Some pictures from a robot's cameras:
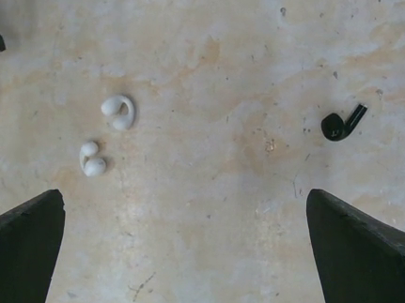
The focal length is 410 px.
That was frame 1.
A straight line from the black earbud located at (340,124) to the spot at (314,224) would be 0.136 m long.
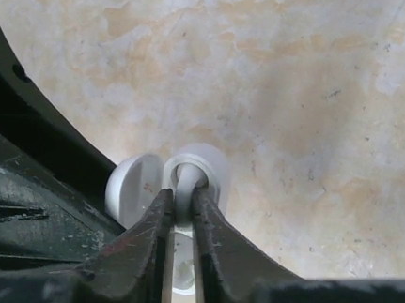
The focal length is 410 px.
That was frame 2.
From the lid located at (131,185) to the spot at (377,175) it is 0.158 m.
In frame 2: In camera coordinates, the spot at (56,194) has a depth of 0.135 m.
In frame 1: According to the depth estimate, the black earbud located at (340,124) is 0.260 m from the camera.
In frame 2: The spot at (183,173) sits 0.147 m from the camera.
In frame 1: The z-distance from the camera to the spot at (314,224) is 0.142 m.
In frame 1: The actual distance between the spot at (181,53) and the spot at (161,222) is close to 0.130 m.
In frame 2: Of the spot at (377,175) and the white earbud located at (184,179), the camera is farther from the spot at (377,175).
